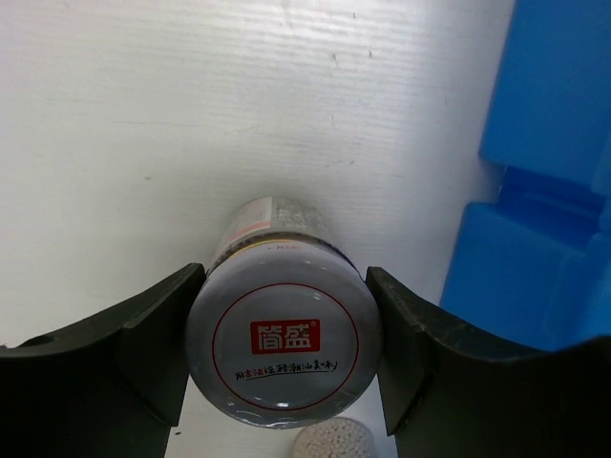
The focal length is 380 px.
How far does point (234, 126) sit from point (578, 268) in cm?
15.9

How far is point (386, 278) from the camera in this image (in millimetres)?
128

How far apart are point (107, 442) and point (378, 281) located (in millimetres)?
87

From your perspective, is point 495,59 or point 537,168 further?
point 495,59

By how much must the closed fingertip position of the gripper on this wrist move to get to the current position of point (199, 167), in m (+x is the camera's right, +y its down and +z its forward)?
(-0.048, -0.052, 0.051)

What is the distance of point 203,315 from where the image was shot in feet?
0.352

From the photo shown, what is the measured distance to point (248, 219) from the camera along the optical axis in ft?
0.533

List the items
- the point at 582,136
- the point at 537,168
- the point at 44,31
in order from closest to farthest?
1. the point at 582,136
2. the point at 537,168
3. the point at 44,31

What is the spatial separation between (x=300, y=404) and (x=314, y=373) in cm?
1.1

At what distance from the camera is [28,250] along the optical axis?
211mm

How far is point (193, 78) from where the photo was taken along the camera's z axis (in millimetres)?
187

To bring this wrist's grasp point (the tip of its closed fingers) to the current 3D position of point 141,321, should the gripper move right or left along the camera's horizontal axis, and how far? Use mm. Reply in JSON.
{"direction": "left", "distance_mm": 33}

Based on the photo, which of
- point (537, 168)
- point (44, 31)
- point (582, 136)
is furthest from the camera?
point (44, 31)

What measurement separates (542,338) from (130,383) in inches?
5.25

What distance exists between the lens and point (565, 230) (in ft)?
0.460

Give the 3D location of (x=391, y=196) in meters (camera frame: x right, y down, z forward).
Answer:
(0.052, -0.020, 0.210)

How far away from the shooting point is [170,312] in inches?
4.29

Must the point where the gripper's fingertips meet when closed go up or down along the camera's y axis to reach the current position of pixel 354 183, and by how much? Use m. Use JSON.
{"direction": "up", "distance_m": 0.044}

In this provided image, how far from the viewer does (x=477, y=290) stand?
0.185 m

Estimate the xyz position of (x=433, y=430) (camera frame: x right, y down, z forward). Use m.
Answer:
(0.028, 0.041, 0.076)

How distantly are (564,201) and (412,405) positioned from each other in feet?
0.378

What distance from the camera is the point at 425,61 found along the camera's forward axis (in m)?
0.189

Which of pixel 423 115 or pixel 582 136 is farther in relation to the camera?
pixel 423 115

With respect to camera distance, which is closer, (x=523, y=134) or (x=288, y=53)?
(x=523, y=134)

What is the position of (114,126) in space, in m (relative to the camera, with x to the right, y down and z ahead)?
(-0.095, -0.055, 0.193)

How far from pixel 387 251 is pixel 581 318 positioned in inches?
4.42

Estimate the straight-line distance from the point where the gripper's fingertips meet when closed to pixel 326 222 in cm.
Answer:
7.0
